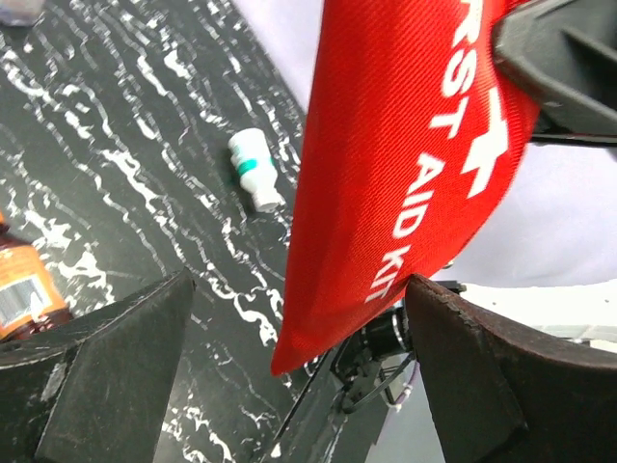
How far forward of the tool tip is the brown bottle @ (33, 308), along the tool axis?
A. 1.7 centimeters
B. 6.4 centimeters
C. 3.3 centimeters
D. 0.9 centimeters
C
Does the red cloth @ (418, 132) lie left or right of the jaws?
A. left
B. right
B
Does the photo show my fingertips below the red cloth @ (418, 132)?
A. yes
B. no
A
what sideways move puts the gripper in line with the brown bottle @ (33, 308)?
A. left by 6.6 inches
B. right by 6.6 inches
A
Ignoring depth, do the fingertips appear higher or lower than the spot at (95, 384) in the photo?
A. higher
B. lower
A
